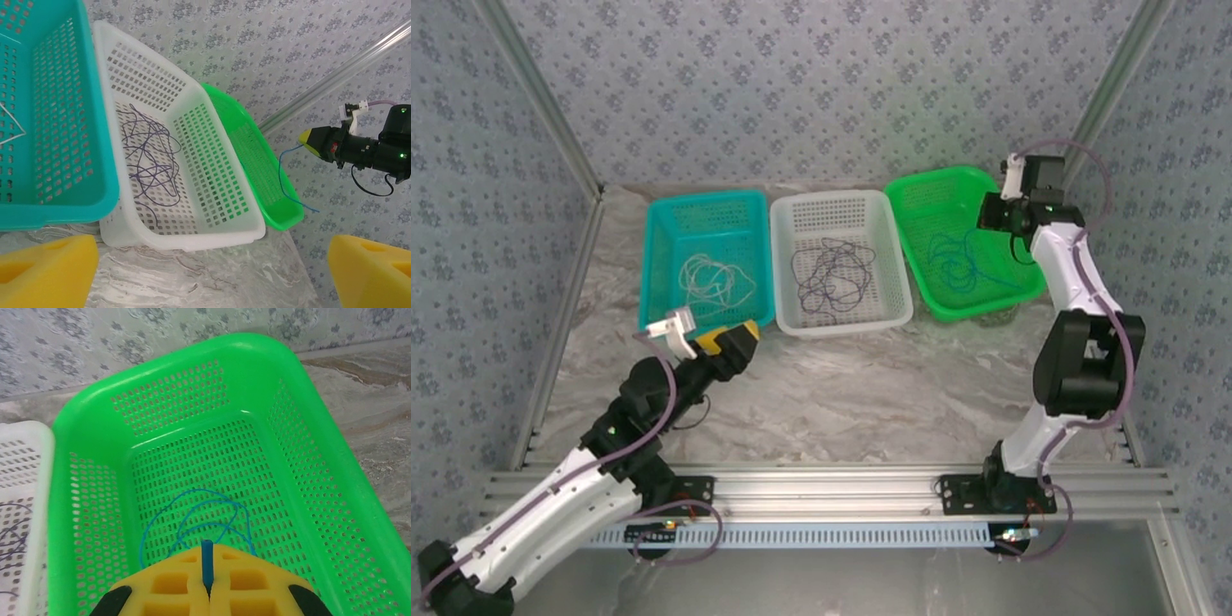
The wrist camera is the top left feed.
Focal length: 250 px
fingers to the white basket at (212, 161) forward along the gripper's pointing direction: 14.1in
